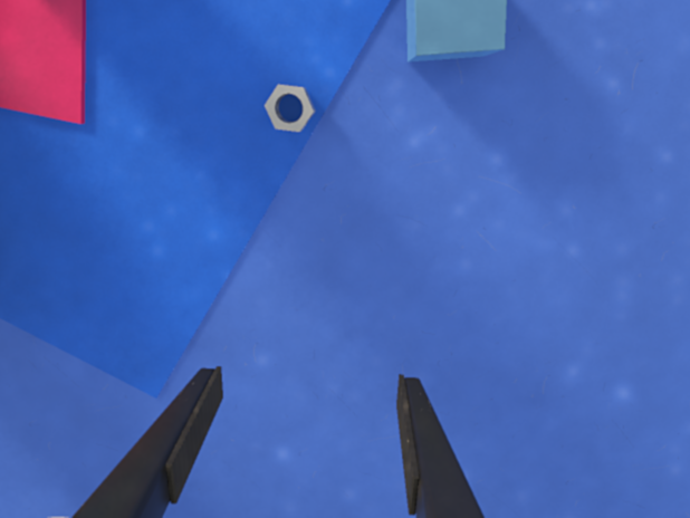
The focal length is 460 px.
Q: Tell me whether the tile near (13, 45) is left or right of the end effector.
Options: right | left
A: left
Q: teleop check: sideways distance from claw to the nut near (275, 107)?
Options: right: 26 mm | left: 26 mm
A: left: 26 mm
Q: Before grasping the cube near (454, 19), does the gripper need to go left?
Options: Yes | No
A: No
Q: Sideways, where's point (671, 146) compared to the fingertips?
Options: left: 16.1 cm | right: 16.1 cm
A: right: 16.1 cm
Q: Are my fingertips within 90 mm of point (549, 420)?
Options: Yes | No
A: No
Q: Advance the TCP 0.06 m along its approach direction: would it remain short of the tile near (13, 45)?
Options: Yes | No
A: Yes
